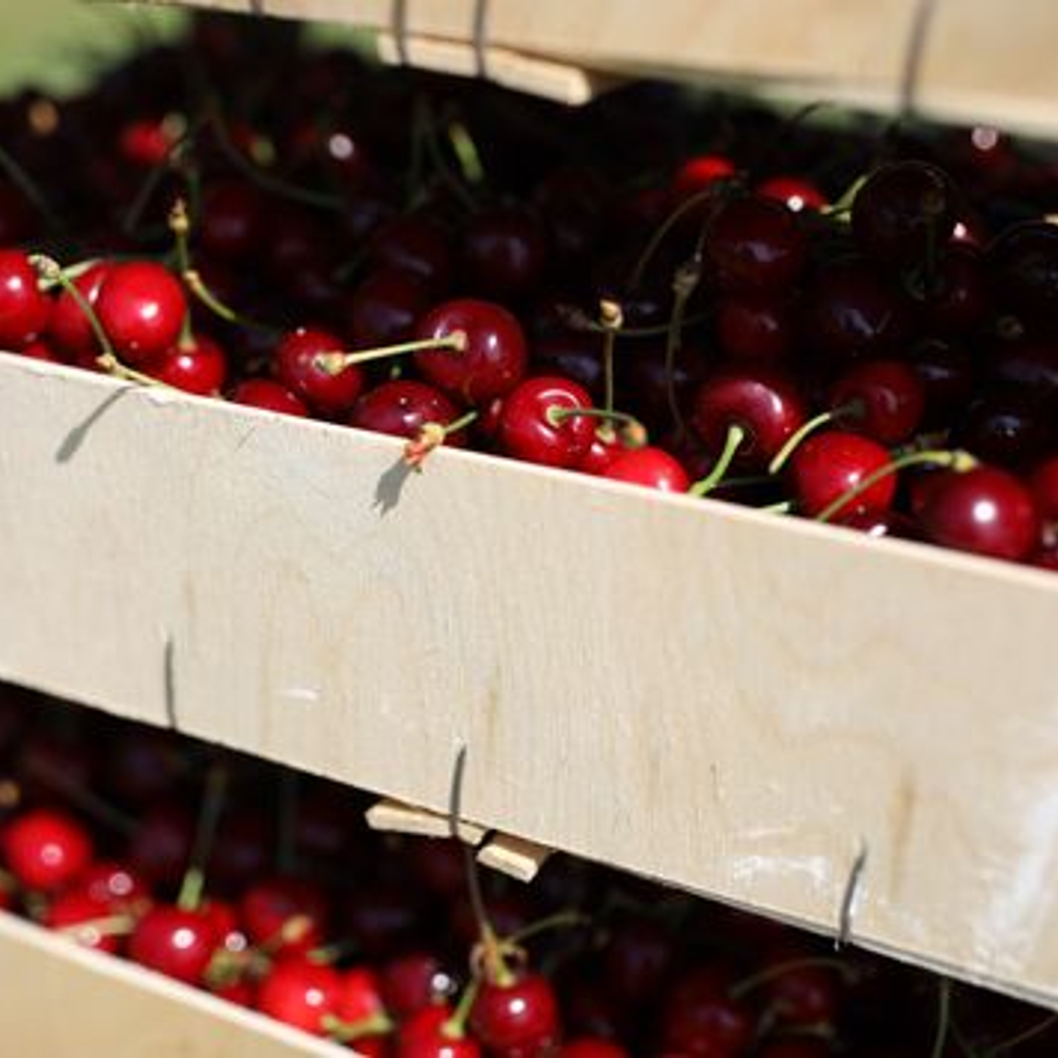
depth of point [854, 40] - 416 millimetres
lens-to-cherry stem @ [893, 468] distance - 453 millimetres
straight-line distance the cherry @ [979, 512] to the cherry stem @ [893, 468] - 21 millimetres
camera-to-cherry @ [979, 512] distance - 441 millimetres
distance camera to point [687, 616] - 463 millimetres
